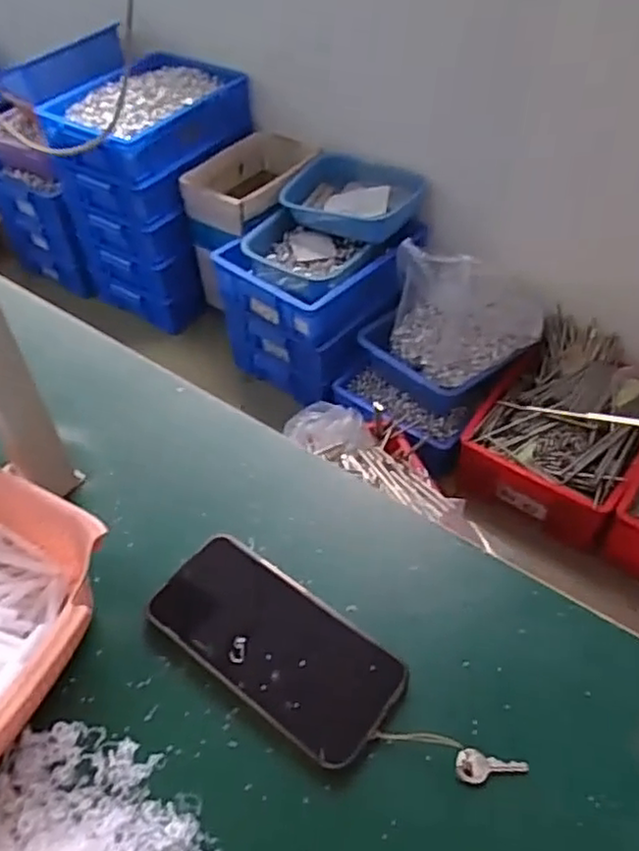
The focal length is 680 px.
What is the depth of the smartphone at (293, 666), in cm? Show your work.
Edges: (181, 565), (378, 729)
True size across the view ≈ 16.0 cm
Apparent size = √((378 - 181)² + (729 - 565)²) = 256 px
Depth = focal length · true size / apparent size = 680 · 16.0 / 256 = 42.5 cm
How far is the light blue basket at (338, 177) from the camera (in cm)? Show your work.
Edges: (288, 182), (419, 214)
True size across the view ≈ 29.9 cm
Apparent size = √((419 - 288)² + (214 - 182)²) = 135 px
Depth = focal length · true size / apparent size = 680 · 29.9 / 135 = 150.6 cm
